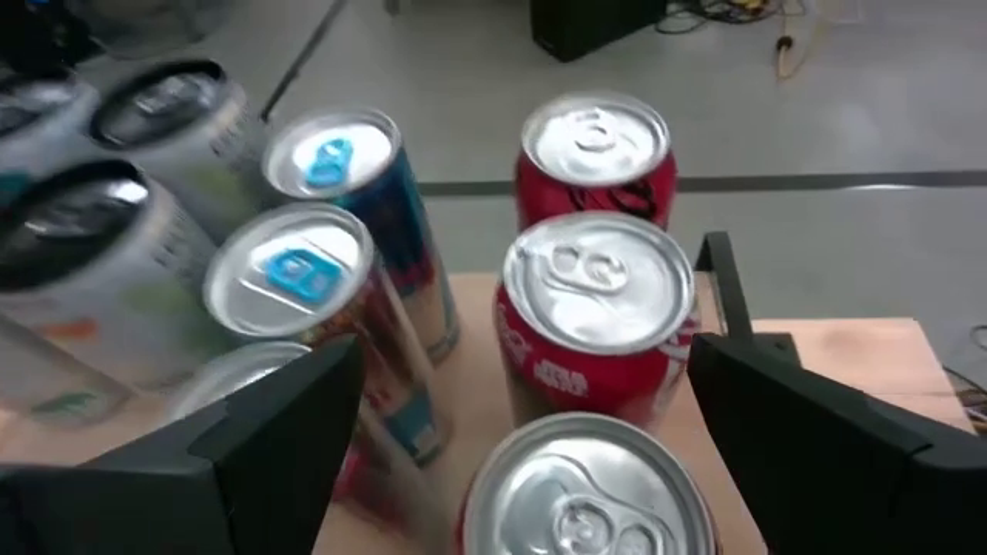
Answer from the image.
**Question:** Report the distance the red cans at pixel (594, 293) lies ahead of the fingertips along the gripper's heading.
**Answer:** 3.6 centimetres

**Question:** What's the left-right separation from the fingertips to the red cans at pixel (594, 293)?
**Answer:** 1.9 centimetres to the right

